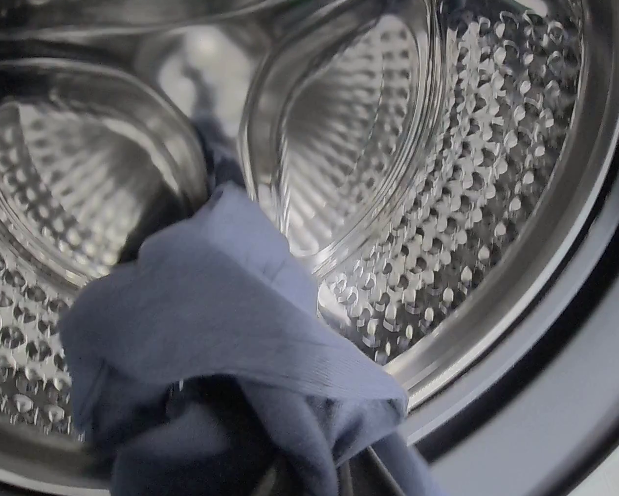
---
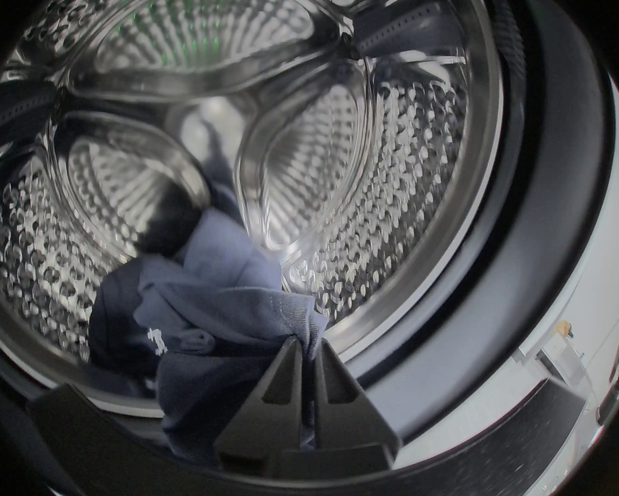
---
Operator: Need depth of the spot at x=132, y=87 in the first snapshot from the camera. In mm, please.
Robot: 168
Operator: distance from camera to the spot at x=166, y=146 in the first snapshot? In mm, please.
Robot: 207
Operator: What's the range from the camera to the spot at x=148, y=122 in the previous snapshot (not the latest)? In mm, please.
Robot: 191
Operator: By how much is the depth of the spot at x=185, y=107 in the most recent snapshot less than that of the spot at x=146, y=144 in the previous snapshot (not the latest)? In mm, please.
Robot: 60
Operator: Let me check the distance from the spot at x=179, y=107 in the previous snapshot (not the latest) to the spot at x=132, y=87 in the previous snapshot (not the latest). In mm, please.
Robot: 44
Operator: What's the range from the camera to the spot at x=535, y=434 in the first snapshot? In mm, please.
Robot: 153
